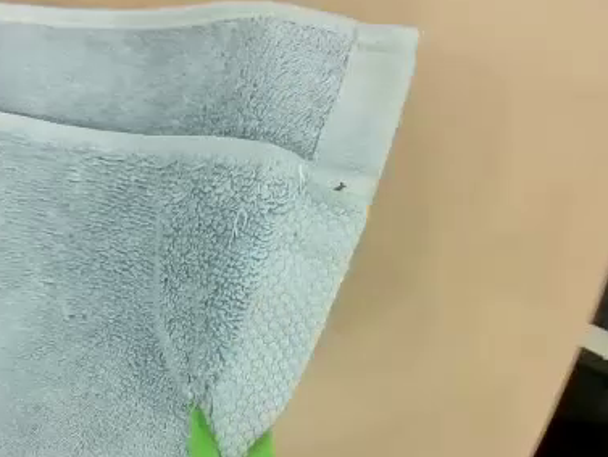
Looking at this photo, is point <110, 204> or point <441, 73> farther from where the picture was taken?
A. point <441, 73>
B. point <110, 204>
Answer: A. point <441, 73>
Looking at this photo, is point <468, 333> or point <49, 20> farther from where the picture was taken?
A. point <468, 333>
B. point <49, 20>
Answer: A. point <468, 333>
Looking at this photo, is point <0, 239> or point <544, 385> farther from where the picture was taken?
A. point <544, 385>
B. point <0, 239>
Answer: A. point <544, 385>
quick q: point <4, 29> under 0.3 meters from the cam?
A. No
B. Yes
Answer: B. Yes
